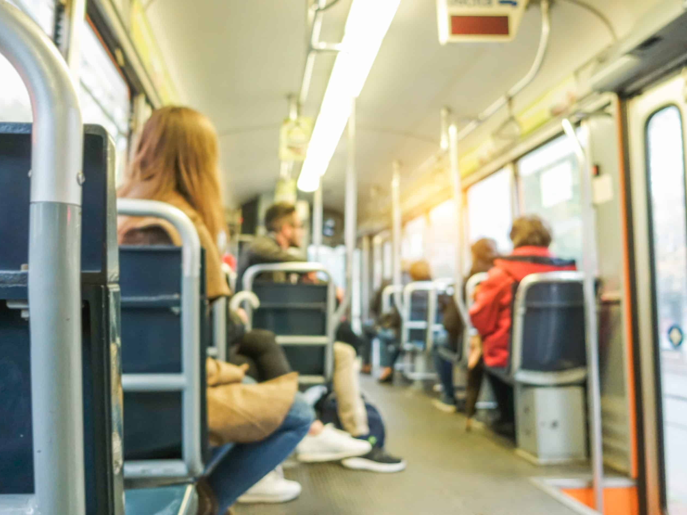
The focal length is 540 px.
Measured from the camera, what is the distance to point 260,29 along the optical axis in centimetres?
383

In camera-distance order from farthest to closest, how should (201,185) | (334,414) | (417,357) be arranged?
(417,357)
(334,414)
(201,185)

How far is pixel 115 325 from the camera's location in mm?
668

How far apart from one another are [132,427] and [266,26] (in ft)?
10.4

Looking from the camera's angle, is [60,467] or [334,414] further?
[334,414]

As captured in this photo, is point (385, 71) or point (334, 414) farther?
point (385, 71)

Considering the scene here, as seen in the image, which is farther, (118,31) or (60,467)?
(118,31)

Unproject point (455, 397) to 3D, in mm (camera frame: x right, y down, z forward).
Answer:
(986, 1239, 4797)

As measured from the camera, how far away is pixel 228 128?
5.87 metres

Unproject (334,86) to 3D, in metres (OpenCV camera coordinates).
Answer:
(-0.07, -1.27, 4.03)

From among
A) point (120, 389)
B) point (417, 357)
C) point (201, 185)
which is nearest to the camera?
point (120, 389)

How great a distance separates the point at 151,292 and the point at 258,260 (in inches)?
75.1

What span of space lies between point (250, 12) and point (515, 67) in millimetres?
2028

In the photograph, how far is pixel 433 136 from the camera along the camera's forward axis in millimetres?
6000

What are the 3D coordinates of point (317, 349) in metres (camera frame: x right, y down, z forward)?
(-0.15, 0.52, 3.07)

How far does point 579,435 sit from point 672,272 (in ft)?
3.69

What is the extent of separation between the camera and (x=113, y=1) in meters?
2.64

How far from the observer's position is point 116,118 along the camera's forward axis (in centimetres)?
311

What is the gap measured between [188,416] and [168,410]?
87 mm

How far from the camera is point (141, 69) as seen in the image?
3277 mm

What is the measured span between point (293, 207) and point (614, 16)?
7.49 ft

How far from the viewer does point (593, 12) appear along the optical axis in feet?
10.7

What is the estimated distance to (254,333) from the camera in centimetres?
209
